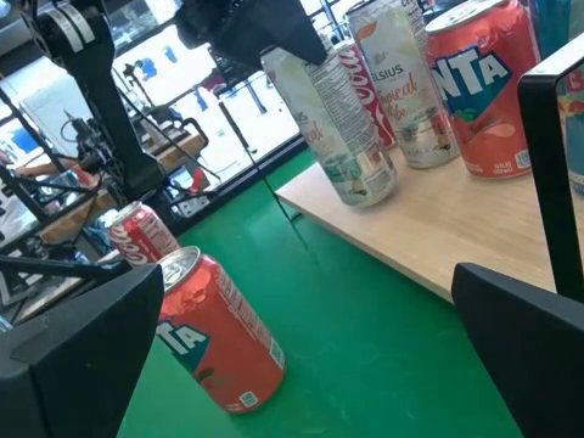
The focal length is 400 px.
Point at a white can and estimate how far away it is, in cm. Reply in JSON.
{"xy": [332, 117], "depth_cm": 31.0}
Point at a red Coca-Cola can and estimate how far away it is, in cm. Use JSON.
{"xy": [142, 239], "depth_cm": 47.8}
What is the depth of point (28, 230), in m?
1.489
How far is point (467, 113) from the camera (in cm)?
27.5
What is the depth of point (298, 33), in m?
0.277
